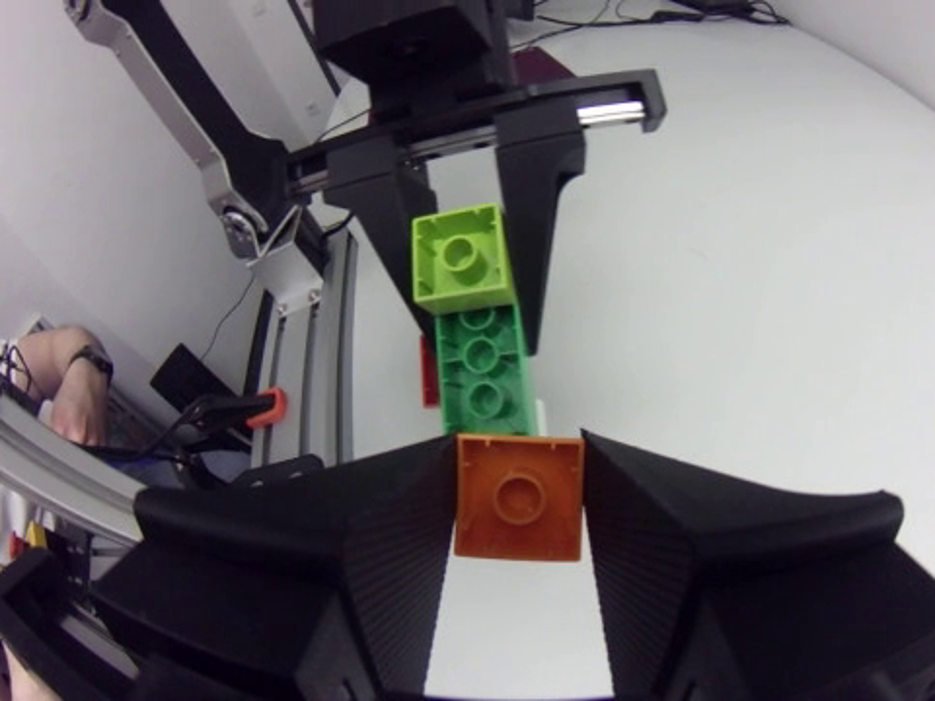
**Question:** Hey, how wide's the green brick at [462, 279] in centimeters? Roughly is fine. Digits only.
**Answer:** 3

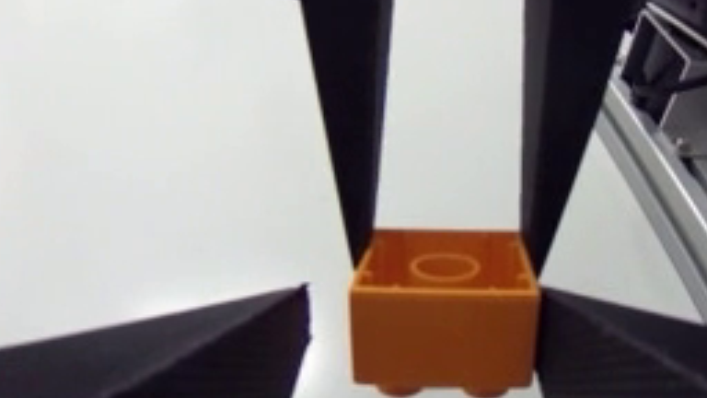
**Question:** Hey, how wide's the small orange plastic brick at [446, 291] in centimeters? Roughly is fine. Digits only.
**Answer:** 3

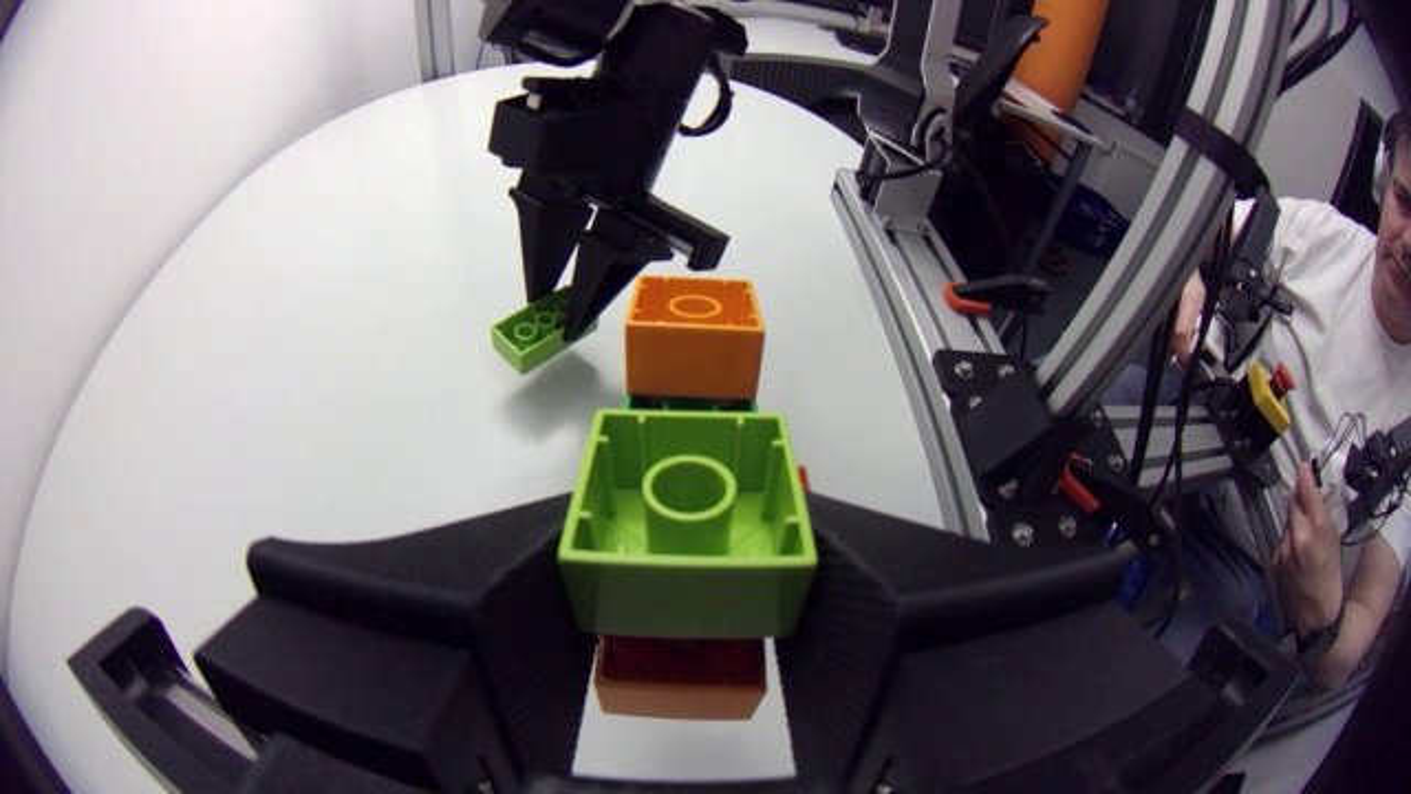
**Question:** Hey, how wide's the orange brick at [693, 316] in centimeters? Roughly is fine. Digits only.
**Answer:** 3

